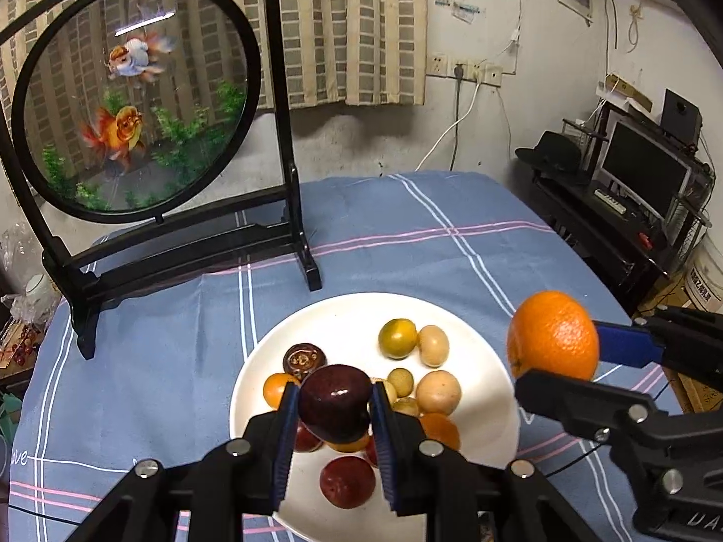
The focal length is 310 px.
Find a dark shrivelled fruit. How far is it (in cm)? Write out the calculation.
Pixel: (334, 397)
Opposite edges: (299, 401), (366, 405)
Size in the image = sqrt((366 - 299)**2 + (405 - 401)**2) = 67 px
Real size ~ 2.5 cm
Distance from the camera = focal length * real size / size in the image = 310 * 2.5 / 67 = 11.6 cm
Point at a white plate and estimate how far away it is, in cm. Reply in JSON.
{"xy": [345, 325], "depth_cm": 32.1}
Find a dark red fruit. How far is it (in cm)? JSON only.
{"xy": [348, 478], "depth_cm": 19.6}
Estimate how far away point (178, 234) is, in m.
0.473
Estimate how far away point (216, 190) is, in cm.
95.3
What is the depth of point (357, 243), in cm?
42.4
